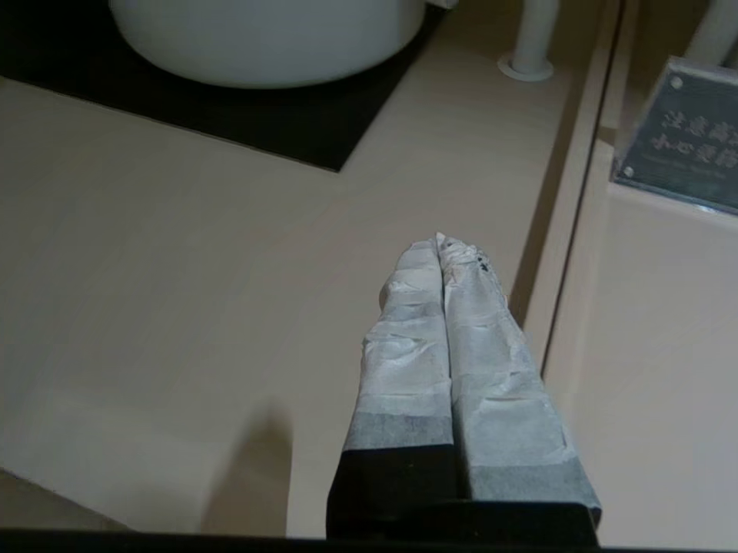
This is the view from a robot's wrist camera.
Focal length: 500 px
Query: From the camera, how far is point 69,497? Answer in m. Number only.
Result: 0.267
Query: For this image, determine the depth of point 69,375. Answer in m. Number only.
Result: 0.306
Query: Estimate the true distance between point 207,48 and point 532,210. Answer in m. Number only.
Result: 0.298
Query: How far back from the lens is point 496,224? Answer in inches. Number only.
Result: 14.2
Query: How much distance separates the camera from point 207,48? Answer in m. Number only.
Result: 0.420
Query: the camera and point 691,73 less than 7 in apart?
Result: no
